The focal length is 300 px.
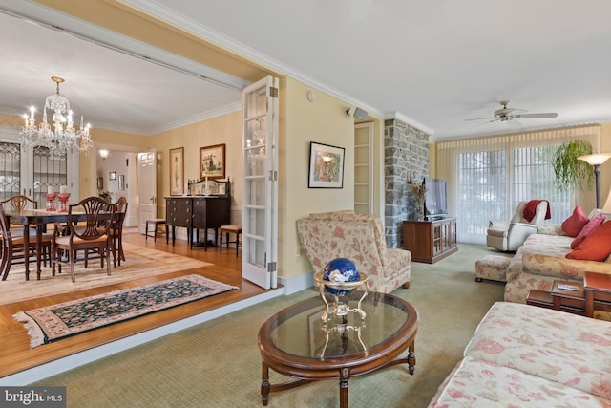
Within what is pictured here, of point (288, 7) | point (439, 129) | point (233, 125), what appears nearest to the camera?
point (288, 7)

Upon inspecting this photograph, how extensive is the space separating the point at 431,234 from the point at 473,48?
296 centimetres

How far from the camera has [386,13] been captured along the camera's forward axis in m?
2.37

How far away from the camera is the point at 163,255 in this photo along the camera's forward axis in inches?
199

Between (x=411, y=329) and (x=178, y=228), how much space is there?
6340 millimetres

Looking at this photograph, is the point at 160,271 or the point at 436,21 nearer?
the point at 436,21

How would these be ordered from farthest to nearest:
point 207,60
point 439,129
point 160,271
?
point 439,129 → point 160,271 → point 207,60

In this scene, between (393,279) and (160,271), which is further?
(160,271)

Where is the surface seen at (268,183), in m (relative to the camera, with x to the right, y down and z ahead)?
(-0.40, -0.22, 3.30)

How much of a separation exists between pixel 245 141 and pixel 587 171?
6442 millimetres

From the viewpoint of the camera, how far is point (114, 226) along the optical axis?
4.32 m

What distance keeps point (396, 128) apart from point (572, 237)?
314 cm

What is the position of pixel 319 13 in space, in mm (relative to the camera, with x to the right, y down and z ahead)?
(108, -1486, 2367)

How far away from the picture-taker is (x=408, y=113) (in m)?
5.39

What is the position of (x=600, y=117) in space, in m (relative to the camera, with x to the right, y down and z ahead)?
(5.37, -1.58, 5.52)

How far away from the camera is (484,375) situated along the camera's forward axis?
3.93 ft

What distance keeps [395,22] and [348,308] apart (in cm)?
228

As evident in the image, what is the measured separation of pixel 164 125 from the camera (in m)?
7.01

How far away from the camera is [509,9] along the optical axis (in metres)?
2.35

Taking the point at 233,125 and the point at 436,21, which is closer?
the point at 436,21

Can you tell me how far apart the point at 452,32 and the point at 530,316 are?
236cm

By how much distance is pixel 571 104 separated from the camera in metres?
4.79

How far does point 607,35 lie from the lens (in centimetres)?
272
